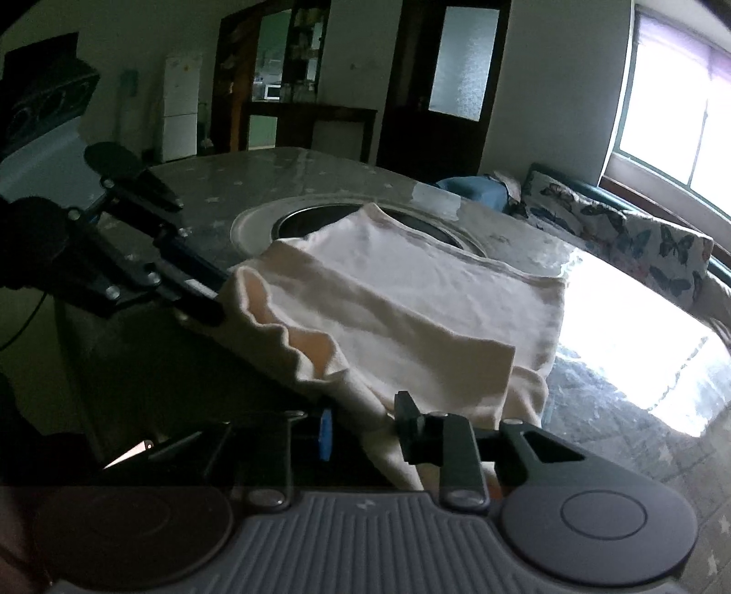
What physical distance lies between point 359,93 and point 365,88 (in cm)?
7.2

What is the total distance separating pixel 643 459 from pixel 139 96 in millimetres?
5259

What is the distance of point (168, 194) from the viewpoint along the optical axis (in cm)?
19.7

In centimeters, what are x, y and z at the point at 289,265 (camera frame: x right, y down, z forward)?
(-6.6, -4.2, 27.5)

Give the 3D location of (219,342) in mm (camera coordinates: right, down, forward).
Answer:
(-97, 17, 207)

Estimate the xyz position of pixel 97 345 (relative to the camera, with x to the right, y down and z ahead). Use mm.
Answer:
(-207, 22, 198)

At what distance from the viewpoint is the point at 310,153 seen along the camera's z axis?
0.84 meters

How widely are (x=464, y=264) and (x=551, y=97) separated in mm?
1951

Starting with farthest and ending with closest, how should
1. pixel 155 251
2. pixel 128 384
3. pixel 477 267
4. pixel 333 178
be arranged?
pixel 333 178 > pixel 477 267 > pixel 155 251 > pixel 128 384

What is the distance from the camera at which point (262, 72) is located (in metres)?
3.86

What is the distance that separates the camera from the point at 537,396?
198 millimetres

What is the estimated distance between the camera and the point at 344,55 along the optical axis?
2.29 metres

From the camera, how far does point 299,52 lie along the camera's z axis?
272.7 centimetres

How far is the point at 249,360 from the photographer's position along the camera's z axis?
0.653ft

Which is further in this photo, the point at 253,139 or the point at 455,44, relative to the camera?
the point at 253,139

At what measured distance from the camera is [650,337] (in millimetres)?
336

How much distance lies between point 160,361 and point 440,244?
33.8cm

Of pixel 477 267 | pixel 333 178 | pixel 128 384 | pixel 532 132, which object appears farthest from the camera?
pixel 532 132

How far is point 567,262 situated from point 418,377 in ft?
1.35

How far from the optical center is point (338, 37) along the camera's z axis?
7.303ft

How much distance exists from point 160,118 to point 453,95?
3557mm

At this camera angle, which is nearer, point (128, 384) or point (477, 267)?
point (128, 384)

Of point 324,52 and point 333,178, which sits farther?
point 324,52
